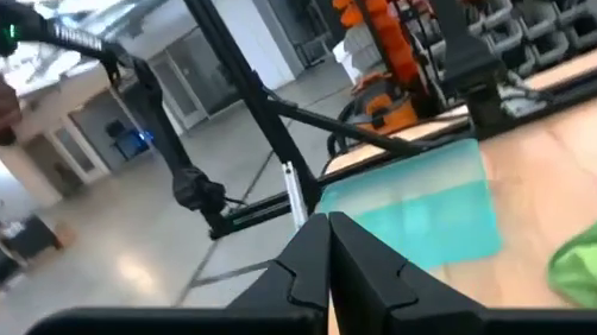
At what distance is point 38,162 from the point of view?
5.168 metres

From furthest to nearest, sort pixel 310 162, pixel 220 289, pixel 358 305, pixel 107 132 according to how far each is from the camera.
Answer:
pixel 107 132 → pixel 310 162 → pixel 220 289 → pixel 358 305

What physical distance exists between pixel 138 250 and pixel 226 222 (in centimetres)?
331.1

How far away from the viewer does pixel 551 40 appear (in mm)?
2055

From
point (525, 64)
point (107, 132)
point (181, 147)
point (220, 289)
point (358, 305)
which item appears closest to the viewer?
point (358, 305)

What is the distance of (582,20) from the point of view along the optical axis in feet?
6.575

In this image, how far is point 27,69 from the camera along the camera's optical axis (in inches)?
196.88

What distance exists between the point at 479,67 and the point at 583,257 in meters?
0.362

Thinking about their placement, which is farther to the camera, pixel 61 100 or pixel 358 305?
pixel 61 100

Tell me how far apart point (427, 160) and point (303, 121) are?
236 millimetres

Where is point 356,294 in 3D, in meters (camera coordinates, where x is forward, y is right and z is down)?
(0.076, 0.011, 0.025)

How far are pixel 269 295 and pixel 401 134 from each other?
0.846m

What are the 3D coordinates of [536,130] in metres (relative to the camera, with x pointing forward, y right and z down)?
(0.619, 0.380, -0.060)

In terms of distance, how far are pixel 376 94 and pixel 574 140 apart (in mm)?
1858

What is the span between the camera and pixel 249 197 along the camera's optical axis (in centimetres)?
343.0

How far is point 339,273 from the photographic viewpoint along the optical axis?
8.7cm

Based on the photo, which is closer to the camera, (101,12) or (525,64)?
(525,64)

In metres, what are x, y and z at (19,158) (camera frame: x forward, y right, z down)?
(5.047, -3.772, -0.120)

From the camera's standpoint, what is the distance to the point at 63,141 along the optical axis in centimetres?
529.4

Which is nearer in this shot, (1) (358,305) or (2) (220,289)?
(1) (358,305)

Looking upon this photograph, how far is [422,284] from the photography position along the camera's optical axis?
0.066 m

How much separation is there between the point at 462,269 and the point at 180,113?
6.014m

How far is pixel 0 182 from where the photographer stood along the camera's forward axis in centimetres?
486.2
